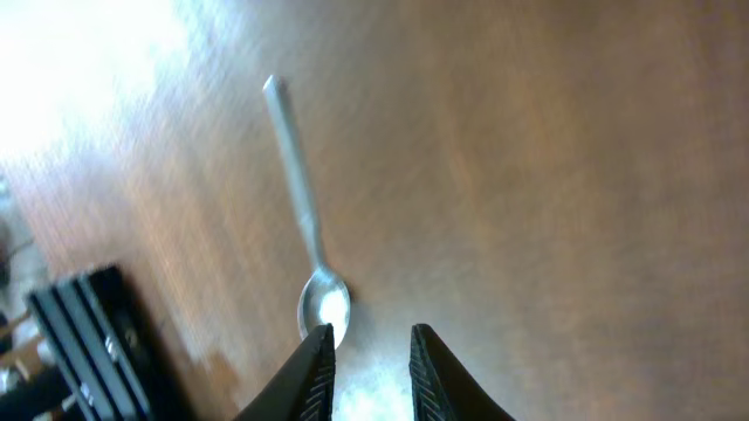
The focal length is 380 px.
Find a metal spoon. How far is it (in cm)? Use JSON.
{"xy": [323, 308], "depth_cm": 20.7}
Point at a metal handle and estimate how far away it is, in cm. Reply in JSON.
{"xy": [274, 89], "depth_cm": 18.5}
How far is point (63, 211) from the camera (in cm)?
23.9
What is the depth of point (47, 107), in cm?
22.2
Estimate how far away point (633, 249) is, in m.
0.16
